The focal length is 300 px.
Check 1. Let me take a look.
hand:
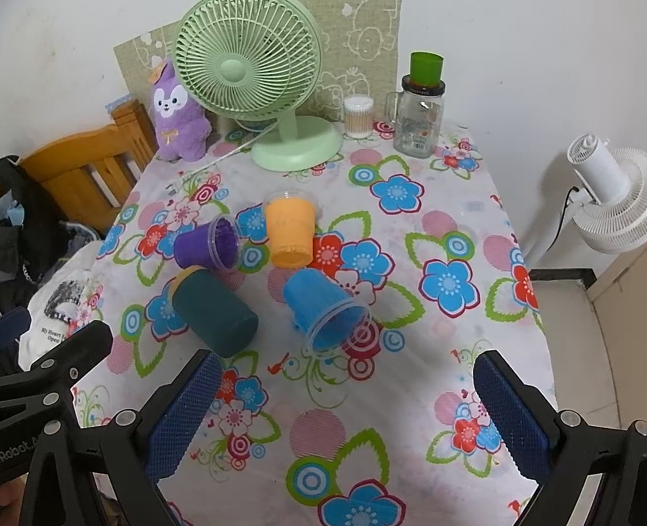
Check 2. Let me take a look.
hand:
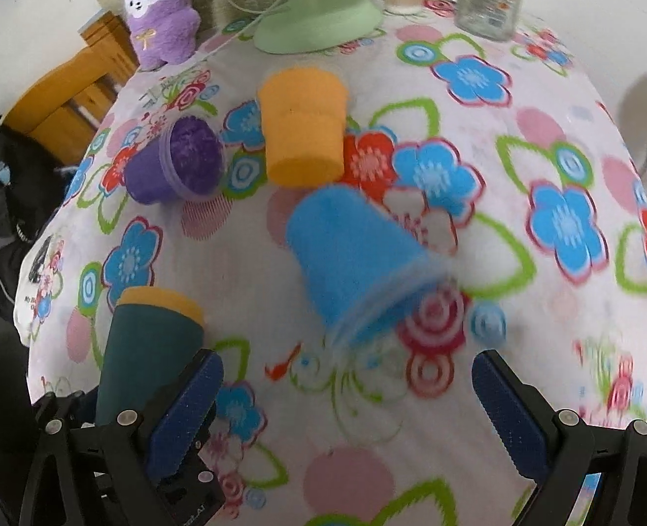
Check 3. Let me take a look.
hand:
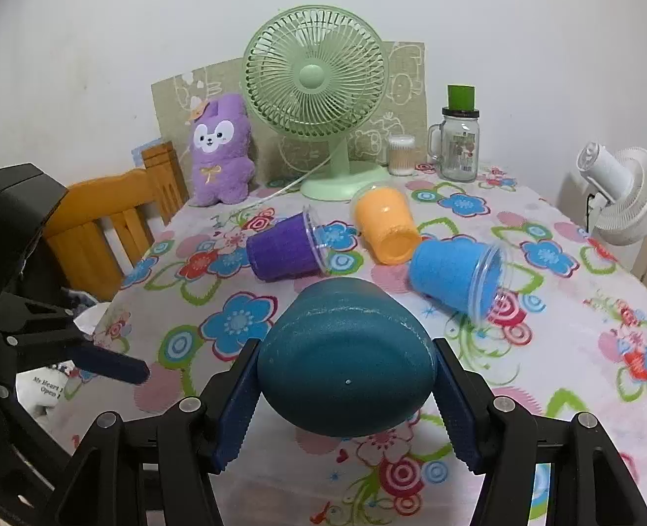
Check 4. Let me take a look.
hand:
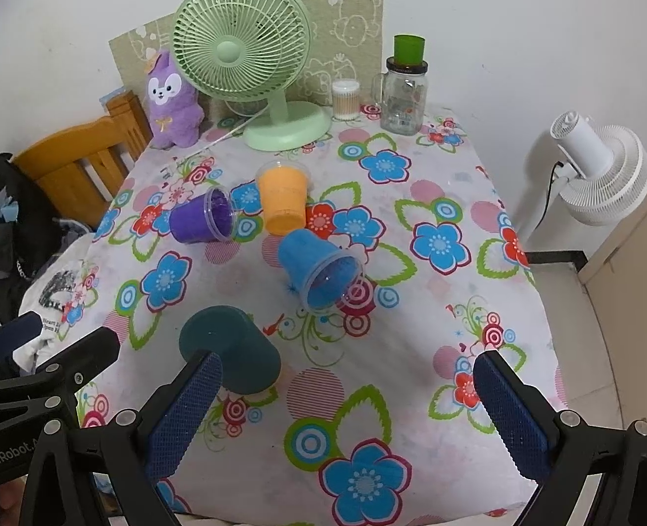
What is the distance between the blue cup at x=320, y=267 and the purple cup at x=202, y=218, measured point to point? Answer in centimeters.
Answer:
17.8 cm.
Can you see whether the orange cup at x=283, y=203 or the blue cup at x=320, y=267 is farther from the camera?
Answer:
The orange cup.
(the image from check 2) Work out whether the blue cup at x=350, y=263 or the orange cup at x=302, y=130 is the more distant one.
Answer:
The orange cup.
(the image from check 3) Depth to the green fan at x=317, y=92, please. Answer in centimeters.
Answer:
37.6 cm.
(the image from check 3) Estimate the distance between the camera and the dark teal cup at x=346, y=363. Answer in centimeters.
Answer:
9.2 cm.
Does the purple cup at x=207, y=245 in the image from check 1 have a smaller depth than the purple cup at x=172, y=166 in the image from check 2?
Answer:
Nope.
